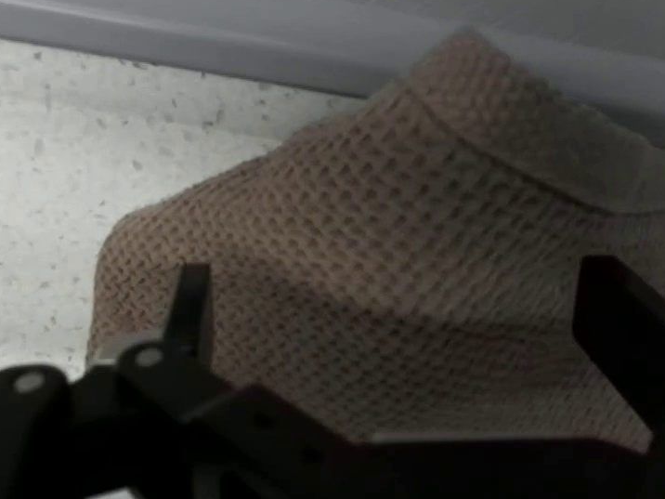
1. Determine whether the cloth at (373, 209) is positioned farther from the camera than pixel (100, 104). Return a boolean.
False
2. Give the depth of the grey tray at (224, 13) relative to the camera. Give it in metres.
0.172m.
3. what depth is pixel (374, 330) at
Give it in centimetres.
15.8cm.
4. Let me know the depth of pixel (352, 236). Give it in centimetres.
15.3cm.
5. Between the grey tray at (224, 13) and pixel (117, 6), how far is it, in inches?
1.1in.
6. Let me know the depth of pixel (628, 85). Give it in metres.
0.198m.
